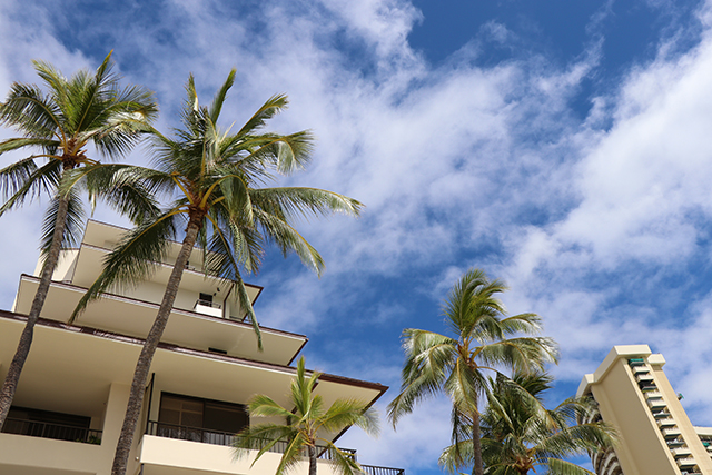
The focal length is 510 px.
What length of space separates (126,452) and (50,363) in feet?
25.1

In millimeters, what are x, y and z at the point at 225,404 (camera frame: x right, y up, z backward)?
(-4634, -5916, -18188)

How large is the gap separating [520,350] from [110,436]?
42.4 ft

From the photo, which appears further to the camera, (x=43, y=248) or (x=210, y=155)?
(x=43, y=248)

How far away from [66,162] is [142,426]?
8.43 m

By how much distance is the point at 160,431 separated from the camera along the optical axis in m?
16.1

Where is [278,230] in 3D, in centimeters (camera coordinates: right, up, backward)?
(-204, 18, -1352)

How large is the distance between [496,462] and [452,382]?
5.30 m

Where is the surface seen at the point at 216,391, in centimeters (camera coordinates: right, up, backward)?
(-487, -536, -1791)

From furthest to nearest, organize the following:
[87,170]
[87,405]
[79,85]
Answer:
[87,405] > [79,85] > [87,170]

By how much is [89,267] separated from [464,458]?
55.5ft

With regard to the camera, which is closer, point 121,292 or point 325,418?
point 325,418

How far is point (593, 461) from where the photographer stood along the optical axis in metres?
37.6

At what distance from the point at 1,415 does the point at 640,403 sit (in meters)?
30.9

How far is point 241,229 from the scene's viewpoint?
13.6 m

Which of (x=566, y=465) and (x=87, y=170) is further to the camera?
(x=566, y=465)

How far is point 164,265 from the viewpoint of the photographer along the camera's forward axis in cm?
2252

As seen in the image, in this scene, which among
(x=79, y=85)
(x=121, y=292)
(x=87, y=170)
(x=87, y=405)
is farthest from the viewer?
(x=121, y=292)

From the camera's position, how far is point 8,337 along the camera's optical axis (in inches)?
567

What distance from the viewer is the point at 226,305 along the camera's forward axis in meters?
24.4

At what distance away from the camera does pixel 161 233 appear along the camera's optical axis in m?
13.3

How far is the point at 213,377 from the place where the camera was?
17.3m

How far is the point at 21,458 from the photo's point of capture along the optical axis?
44.7ft
